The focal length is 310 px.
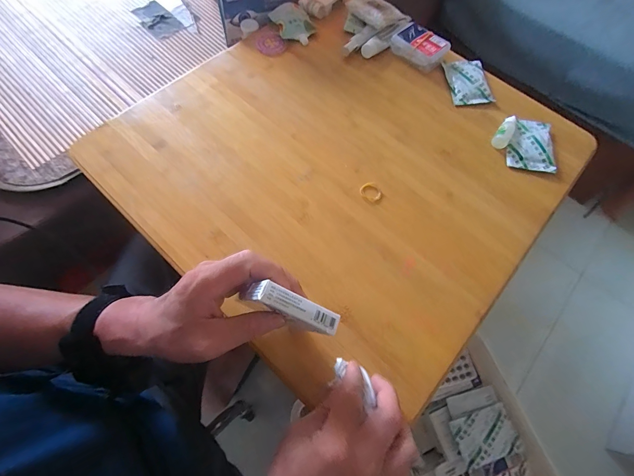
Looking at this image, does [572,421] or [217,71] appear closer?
[217,71]

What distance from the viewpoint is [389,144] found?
467 mm

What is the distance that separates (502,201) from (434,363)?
253 millimetres

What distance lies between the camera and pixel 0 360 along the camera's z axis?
272 mm

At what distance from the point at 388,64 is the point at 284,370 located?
511mm

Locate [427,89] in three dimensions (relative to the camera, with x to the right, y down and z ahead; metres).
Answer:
(0.185, -0.250, 0.521)

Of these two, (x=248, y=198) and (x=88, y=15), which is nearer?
(x=248, y=198)

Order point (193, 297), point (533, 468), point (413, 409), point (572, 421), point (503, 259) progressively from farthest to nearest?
point (572, 421) → point (533, 468) → point (503, 259) → point (413, 409) → point (193, 297)

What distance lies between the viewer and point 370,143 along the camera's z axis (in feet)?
1.529

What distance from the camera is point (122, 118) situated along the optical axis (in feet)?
1.512

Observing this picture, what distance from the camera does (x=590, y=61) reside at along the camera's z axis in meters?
0.830

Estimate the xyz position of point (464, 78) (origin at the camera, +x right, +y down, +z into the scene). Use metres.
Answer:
(0.249, -0.270, 0.525)

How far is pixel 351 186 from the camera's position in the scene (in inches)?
16.98

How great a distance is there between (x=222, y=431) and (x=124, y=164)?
0.530m

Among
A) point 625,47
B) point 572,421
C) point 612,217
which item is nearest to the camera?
point 625,47

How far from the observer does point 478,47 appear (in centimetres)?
96.4

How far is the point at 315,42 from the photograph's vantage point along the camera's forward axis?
0.552 metres

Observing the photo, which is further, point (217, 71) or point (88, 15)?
point (88, 15)

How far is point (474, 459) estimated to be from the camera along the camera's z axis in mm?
465

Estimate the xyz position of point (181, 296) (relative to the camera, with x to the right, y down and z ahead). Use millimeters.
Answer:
(-111, 48, 255)

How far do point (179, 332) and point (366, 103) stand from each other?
0.425 m

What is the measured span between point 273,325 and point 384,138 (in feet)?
1.086

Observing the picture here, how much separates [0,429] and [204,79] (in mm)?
485
